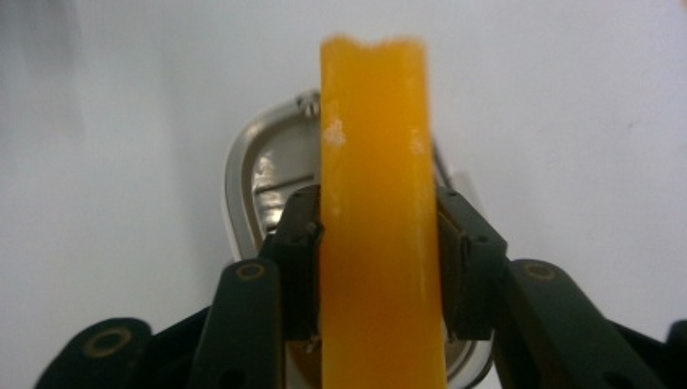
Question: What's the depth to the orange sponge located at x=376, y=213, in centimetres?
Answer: 8.4 centimetres

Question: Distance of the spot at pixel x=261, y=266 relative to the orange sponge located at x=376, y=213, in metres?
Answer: 0.029 metres

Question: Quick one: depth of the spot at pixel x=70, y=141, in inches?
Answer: 7.8 inches

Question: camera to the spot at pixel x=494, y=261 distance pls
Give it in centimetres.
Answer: 7.2 centimetres

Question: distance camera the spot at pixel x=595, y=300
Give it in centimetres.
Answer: 17.2 centimetres

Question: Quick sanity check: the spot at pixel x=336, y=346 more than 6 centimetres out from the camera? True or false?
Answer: true

